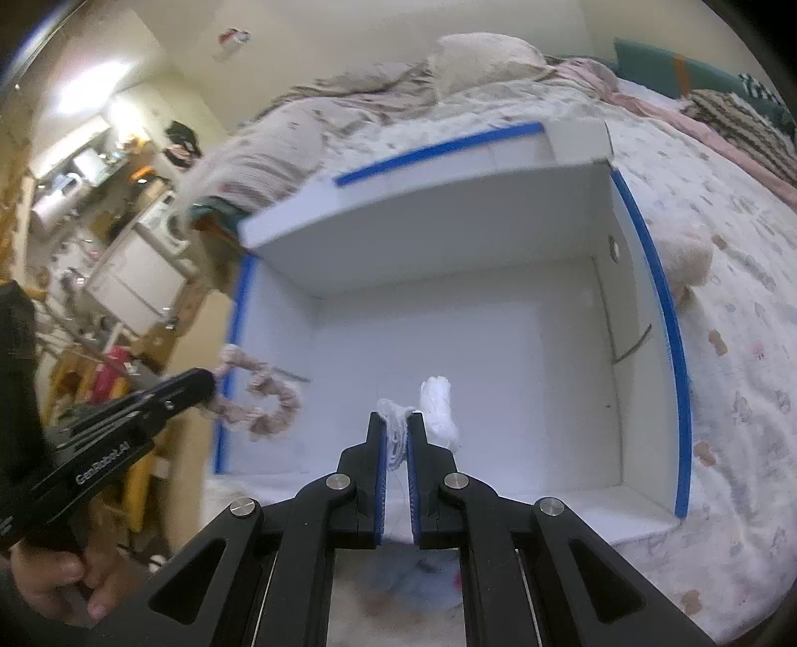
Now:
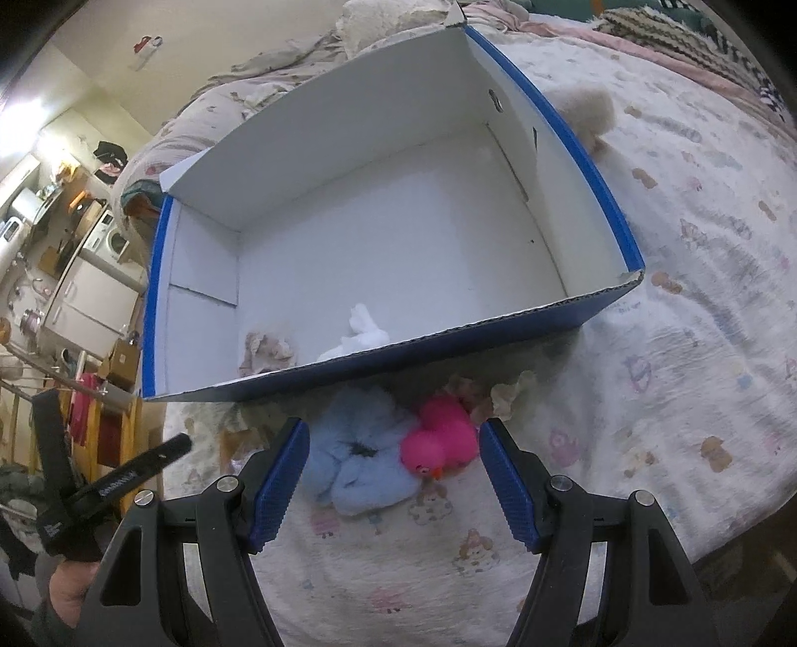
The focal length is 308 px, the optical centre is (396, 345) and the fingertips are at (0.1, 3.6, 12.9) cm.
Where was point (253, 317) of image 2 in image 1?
[324, 399]
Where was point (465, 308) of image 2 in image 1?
[531, 463]
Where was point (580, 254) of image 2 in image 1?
[646, 454]
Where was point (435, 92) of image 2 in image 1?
[556, 221]
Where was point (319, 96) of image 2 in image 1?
[438, 200]
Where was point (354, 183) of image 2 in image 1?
[449, 290]
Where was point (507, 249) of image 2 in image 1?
[583, 411]
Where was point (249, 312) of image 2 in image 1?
[319, 390]
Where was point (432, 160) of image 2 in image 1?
[533, 288]
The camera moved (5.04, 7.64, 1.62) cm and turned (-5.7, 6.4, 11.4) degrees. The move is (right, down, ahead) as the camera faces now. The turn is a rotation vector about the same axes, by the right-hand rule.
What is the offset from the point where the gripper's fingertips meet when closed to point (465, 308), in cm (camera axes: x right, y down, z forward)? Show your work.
Same point in image 1: (531, 463)
Lens distortion: too large to triangulate
Depth by eye: about 22.5 cm
Right of the camera: about 5.2 cm
Down from the camera: about -2.8 cm
From the fingertips = (right, down, depth) - fingertips = (5.2, -2.8, 22.5) - (0.1, 3.6, 12.9) = (5.1, -6.4, 9.6) cm
Between the fingers? no
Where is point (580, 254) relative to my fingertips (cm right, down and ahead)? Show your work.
Same point in image 1: (646, 454)
Lens distortion: too large to triangulate
Depth by eye: about 14.7 cm
Right of the camera: about 10.5 cm
Down from the camera: about -5.2 cm
From the fingertips = (right, down, depth) - fingertips = (10.5, -5.2, 14.7) - (0.1, 3.6, 12.9) = (10.4, -8.8, 1.8) cm
Between the fingers? no
